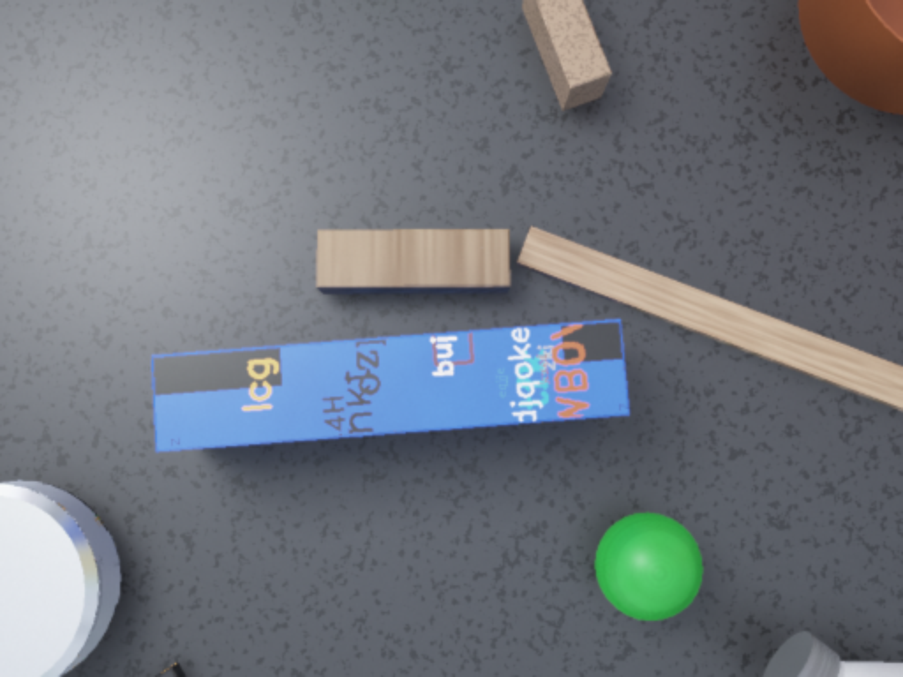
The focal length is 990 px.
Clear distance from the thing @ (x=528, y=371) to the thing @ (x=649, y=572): 4.1 centimetres
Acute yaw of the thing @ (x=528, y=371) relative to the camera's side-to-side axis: 4 deg
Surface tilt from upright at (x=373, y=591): 90 deg
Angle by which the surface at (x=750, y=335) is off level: 0 deg
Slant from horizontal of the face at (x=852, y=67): 82 deg
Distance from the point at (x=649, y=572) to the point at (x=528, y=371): 9.2 centimetres
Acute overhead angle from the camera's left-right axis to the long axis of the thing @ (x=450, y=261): 0 deg
